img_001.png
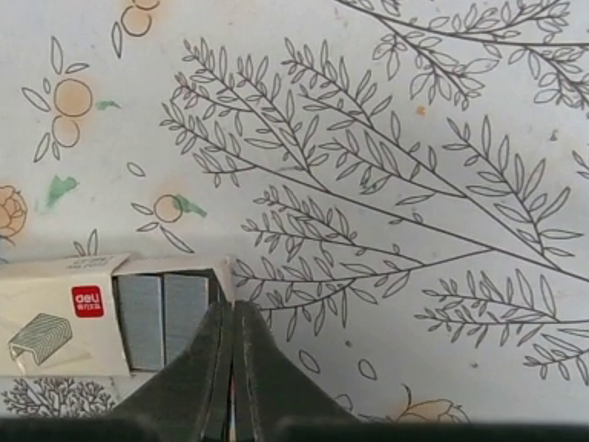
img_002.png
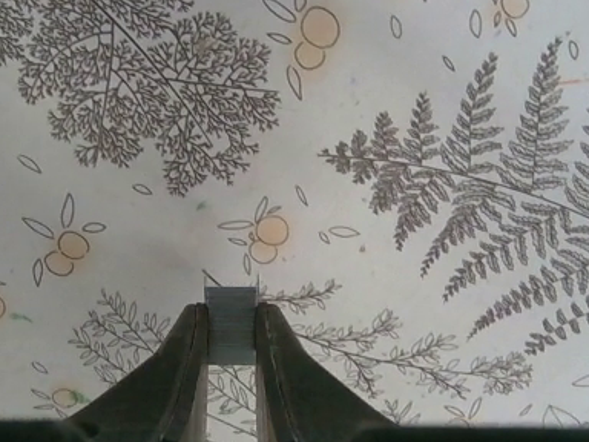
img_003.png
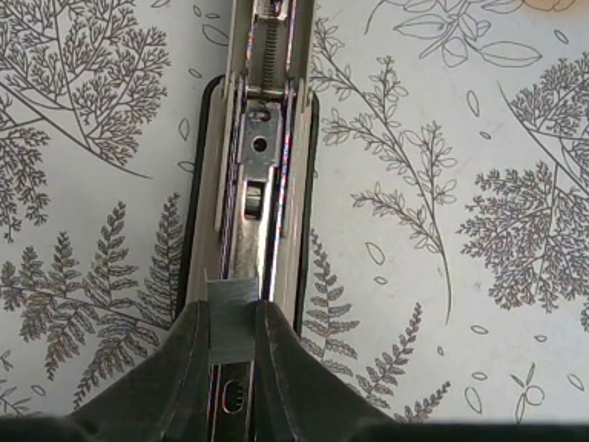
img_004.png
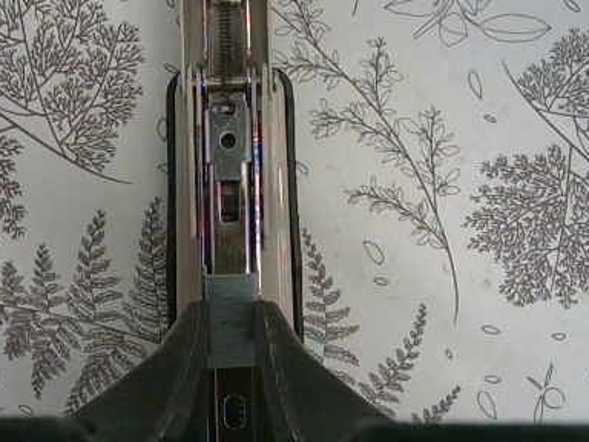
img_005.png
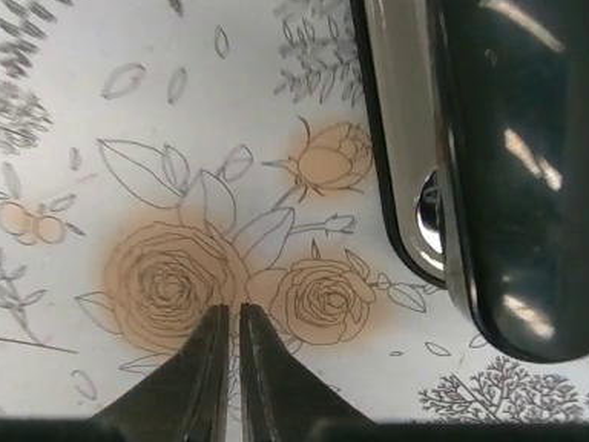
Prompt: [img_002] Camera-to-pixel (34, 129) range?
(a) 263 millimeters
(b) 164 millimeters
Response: b

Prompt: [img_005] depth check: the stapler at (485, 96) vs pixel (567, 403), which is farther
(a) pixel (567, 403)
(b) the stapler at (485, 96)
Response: a

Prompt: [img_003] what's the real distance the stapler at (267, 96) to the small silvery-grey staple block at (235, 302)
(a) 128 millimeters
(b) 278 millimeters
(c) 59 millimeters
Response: c

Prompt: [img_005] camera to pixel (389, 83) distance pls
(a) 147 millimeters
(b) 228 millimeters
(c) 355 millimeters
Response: a

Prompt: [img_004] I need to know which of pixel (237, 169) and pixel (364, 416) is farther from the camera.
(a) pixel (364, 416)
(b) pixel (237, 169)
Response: b

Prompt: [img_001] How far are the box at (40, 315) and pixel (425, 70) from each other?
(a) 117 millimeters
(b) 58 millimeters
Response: a

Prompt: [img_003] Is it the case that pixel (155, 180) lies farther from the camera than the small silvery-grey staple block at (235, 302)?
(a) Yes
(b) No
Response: a

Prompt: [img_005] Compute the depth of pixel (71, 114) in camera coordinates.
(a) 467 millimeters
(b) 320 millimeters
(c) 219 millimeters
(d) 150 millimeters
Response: d

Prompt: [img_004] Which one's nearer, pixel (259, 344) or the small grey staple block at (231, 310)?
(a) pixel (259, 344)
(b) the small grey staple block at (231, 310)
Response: a

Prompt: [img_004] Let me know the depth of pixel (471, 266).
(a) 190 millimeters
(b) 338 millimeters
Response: a

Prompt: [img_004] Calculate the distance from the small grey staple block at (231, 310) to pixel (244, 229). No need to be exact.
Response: 21 millimeters

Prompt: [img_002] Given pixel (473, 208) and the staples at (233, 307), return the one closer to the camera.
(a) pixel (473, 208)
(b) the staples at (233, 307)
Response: b

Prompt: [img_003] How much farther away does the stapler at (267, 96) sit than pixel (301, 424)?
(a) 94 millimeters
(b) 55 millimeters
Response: a

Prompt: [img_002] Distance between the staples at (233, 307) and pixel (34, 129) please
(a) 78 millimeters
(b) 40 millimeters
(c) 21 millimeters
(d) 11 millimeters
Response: a

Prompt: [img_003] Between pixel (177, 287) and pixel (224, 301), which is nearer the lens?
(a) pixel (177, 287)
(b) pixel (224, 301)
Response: b

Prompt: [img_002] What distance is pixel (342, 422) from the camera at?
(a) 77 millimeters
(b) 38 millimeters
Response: a

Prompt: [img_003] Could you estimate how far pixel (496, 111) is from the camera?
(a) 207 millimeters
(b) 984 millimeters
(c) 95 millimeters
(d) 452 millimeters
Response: a

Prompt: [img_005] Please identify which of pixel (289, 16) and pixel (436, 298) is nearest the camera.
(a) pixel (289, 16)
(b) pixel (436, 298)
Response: a

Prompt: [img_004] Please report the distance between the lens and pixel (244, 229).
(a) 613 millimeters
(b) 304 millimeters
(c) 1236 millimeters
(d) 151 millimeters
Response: d

